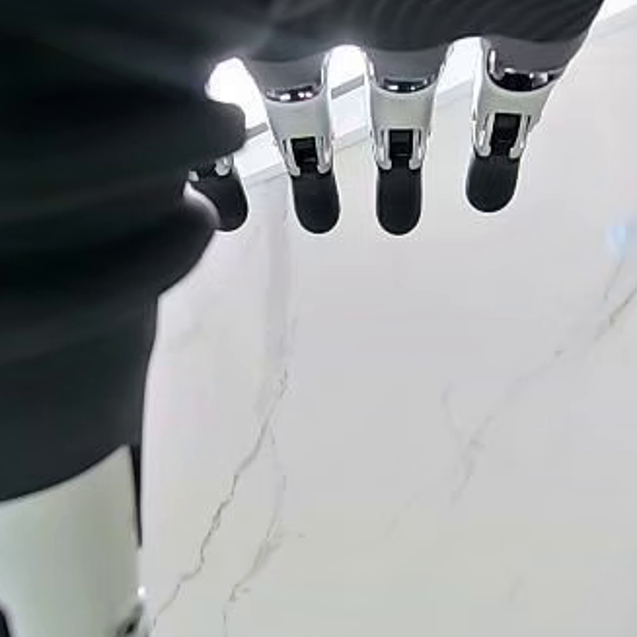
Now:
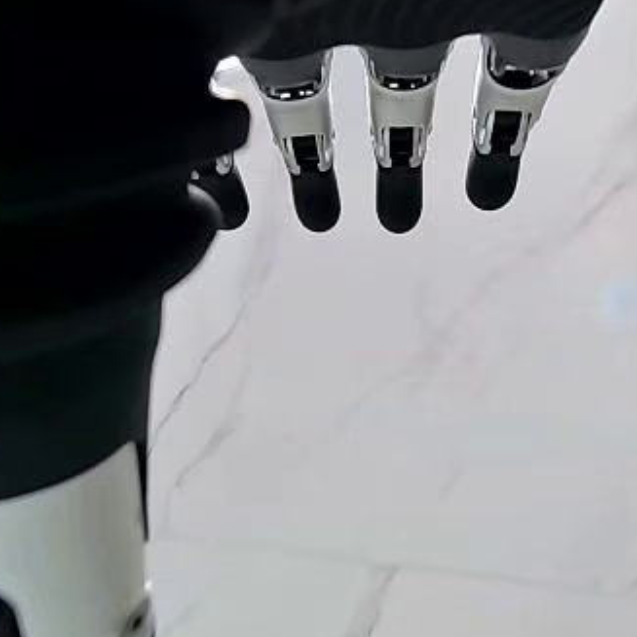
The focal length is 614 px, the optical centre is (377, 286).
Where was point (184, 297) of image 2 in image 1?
[207, 415]
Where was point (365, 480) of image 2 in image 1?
[423, 590]
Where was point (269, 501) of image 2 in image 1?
[329, 612]
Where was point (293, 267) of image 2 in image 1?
[310, 383]
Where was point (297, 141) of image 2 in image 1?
on the gripper
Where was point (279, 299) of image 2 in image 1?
[302, 414]
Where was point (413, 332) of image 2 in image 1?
[447, 443]
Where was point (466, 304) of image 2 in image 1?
[498, 413]
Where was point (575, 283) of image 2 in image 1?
[612, 386]
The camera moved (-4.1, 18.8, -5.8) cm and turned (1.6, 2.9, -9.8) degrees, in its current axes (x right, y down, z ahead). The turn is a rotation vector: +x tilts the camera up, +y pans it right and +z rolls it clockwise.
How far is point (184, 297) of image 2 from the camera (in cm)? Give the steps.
Match in image 1: (207, 415)
Lens distortion: small
With the camera's turn undone = (207, 415) rotated by (-1.6, -2.9, 9.8) degrees = (151, 401)
Shift in y = 401 − 297 = 104 px
Pixels from centre = 401 − 286 = 115 px
Depth = (focal length × move down − pixels from centre × move ahead) / shift = (614 × 18.8 − 115 × (-5.8)) / 104 = (11543.2 − (-667)) / 104 = 12210.2 / 104 = 117.4 cm
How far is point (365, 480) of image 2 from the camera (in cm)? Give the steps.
Match in image 1: (423, 590)
Lens distortion: small
With the camera's turn undone = (423, 590) rotated by (-1.6, -2.9, 9.8) degrees = (338, 612)
Shift in y = 612 − 480 = 132 px
Pixels from centre = 612 − 286 = 326 px
Depth = (focal length × move down − pixels from centre × move ahead) / shift = (614 × 18.8 − 326 × (-5.8)) / 132 = (11543.2 − (-1890.8)) / 132 = 13434 / 132 = 101.8 cm
